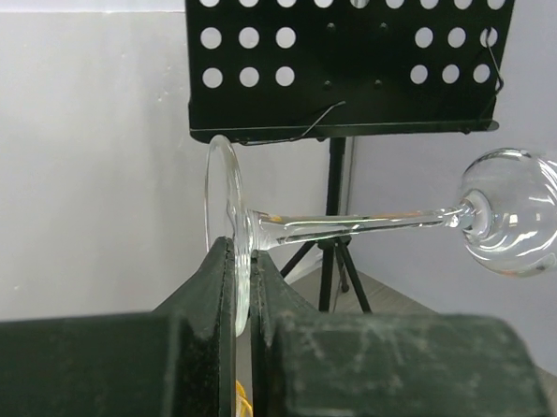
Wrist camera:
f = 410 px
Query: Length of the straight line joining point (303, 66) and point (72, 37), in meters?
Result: roughly 0.297 meters
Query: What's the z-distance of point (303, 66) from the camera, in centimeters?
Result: roughly 48.1 centimeters
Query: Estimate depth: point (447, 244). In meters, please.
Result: roughly 0.852 meters
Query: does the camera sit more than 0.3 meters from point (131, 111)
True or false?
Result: true
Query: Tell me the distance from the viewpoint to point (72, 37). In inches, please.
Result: roughly 19.6 inches
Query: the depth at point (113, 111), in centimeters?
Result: roughly 56.3 centimeters
